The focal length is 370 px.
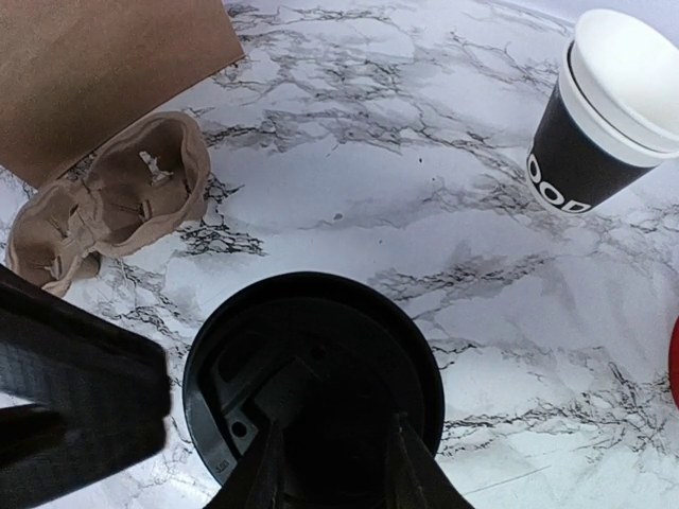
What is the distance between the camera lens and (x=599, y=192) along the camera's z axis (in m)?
0.18

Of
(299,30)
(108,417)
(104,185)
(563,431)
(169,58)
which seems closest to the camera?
(108,417)

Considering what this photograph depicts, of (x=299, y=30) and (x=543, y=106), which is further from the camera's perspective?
(x=299, y=30)

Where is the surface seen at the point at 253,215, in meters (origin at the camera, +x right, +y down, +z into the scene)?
(-0.055, -0.025, 0.258)

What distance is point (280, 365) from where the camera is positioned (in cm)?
10.2

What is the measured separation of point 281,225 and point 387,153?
93 mm

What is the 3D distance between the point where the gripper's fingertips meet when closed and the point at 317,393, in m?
0.01

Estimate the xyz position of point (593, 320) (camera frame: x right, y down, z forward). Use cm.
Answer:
(18.0, 4.8, 20.3)

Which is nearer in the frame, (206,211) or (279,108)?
(206,211)

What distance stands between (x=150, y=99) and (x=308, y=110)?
15.6cm

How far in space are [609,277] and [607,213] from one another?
50 mm

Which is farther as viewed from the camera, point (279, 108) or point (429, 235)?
point (279, 108)

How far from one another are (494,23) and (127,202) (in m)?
0.38

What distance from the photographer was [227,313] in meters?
0.12

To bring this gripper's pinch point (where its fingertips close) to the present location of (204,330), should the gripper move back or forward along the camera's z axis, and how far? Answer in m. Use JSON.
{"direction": "forward", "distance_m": 0.022}

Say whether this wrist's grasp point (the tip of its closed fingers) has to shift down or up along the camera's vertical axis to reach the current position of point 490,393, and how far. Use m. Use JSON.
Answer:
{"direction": "down", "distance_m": 0.037}

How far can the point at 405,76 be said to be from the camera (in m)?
0.28

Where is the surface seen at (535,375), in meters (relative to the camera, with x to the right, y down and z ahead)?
(0.131, 0.080, 0.200)

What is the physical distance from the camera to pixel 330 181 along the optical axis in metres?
0.26

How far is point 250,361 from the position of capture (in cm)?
10.5

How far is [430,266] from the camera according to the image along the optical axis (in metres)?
0.23

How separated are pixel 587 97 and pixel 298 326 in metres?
0.16

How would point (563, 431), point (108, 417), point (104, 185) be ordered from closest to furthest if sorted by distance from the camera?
point (108, 417)
point (563, 431)
point (104, 185)

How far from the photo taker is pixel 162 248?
0.26 metres

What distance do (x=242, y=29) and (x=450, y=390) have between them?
0.38m

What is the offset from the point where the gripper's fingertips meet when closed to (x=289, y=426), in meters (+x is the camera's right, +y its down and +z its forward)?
(-0.013, -0.002, 0.003)

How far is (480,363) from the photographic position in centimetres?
20.8
